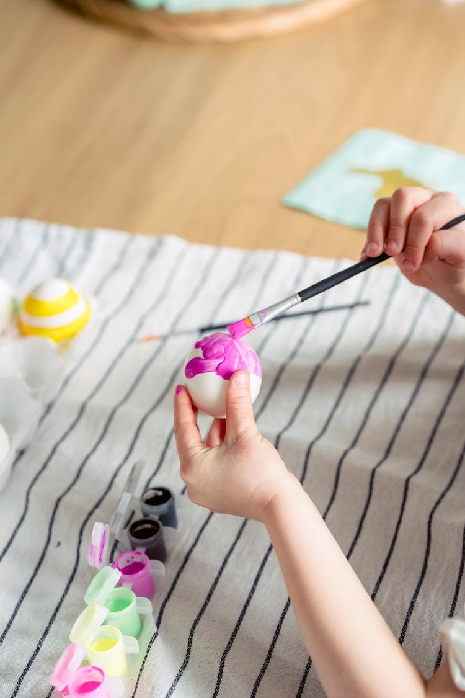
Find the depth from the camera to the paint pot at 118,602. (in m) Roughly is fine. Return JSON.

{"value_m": 0.65}

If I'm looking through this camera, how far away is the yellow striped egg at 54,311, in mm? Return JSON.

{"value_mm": 830}

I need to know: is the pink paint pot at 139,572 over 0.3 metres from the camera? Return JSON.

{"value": true}

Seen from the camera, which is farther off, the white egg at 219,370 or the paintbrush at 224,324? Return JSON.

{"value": "paintbrush"}

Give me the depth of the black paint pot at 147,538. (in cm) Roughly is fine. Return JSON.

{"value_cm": 68}

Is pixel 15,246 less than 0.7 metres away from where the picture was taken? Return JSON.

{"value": false}

